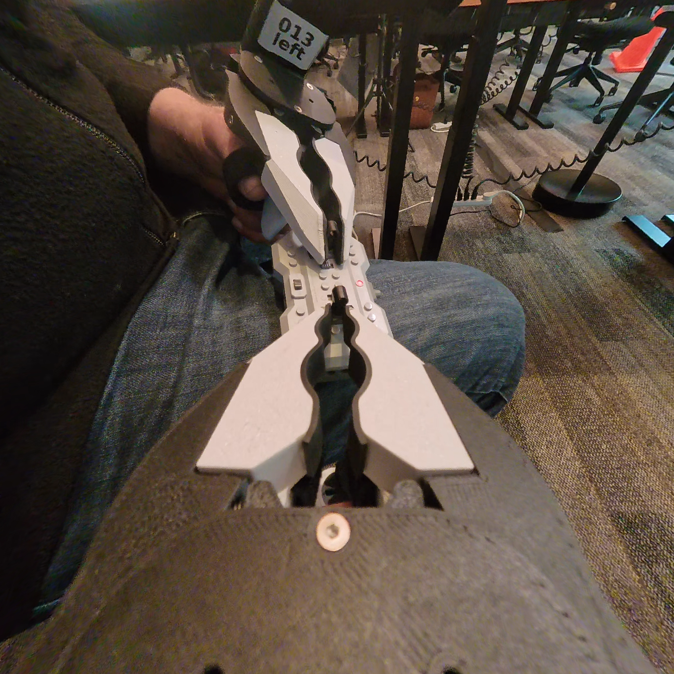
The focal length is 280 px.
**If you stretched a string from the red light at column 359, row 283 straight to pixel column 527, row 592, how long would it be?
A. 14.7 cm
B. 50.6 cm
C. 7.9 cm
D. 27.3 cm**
A. 14.7 cm

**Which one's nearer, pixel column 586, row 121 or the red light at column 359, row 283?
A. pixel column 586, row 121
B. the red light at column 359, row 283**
B. the red light at column 359, row 283

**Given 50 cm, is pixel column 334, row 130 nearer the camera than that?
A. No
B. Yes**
B. Yes

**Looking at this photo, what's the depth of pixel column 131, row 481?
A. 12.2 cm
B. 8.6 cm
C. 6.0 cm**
C. 6.0 cm

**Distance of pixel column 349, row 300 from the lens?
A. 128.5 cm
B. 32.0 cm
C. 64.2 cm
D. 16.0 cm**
D. 16.0 cm

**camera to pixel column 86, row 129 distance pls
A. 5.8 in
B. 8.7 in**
A. 5.8 in

